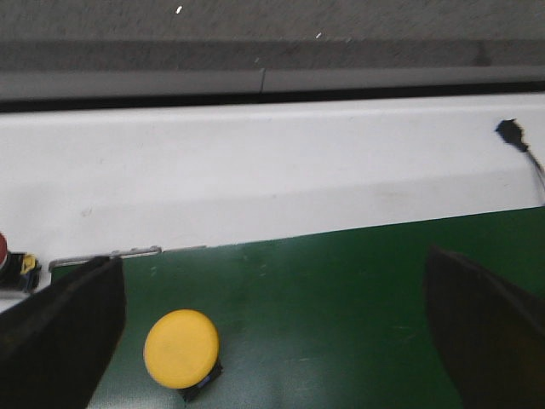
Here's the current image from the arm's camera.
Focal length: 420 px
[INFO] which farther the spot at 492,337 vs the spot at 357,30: The spot at 357,30.
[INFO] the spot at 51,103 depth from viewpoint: 0.44 meters.
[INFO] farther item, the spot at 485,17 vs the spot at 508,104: The spot at 508,104.
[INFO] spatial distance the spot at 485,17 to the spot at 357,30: 0.15 meters.
